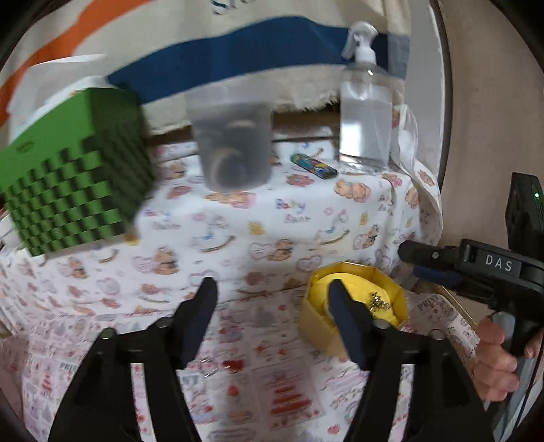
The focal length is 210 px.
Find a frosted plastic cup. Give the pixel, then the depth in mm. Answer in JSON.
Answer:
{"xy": [235, 146], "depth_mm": 182}

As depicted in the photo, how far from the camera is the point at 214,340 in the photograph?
20.9cm

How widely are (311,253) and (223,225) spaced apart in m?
0.112

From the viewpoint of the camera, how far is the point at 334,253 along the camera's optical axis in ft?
0.831

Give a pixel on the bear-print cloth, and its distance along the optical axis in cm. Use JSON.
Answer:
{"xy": [238, 231], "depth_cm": 20.8}

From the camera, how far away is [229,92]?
0.150m

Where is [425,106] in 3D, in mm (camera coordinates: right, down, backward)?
(247, -192, -222)

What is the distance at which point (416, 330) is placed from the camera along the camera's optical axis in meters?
0.197

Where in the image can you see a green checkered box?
(71, 190)

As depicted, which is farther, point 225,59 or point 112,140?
point 225,59

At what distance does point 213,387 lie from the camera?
0.159m

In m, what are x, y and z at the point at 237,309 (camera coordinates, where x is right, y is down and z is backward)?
(-0.042, 0.104, -0.247)

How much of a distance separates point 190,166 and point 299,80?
0.579ft

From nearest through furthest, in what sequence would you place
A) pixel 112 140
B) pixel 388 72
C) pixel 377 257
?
pixel 112 140, pixel 388 72, pixel 377 257

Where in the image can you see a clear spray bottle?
(366,112)

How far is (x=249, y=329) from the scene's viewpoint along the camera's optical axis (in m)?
0.224

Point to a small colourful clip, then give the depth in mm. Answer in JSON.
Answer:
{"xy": [313, 165], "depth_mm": 237}

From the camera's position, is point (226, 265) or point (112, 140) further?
point (226, 265)

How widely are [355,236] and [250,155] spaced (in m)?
0.157

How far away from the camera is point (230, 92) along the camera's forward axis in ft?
0.493

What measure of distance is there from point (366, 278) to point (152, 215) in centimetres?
26.5

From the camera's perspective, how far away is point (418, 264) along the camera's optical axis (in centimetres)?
13.7
